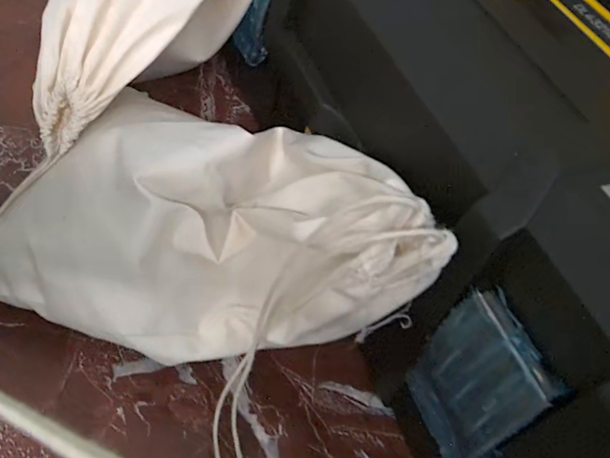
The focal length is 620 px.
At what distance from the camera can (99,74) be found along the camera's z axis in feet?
1.141

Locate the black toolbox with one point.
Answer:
(417,63)

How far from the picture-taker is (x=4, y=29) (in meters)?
0.506

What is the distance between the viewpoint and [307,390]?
39.5cm

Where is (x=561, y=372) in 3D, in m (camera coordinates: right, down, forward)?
(0.087, 0.046, 0.268)

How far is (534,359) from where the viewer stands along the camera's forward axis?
0.272 meters

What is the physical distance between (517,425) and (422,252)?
2.79 inches

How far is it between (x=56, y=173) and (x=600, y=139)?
266 millimetres

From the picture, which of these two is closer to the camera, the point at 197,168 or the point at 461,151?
the point at 461,151

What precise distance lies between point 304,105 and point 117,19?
123mm

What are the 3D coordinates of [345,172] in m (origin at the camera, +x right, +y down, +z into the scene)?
(0.017, -0.027, 0.320)

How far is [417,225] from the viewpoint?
25.9 centimetres

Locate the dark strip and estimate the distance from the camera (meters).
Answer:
(602,24), 0.333 meters

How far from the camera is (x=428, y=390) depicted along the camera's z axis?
12.68 inches

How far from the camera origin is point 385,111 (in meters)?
0.325

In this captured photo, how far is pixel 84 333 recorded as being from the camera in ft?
1.231

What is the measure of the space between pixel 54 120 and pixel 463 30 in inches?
9.04

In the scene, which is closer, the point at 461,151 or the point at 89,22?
the point at 461,151

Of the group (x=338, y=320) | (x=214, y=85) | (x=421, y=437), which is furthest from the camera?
(x=214, y=85)
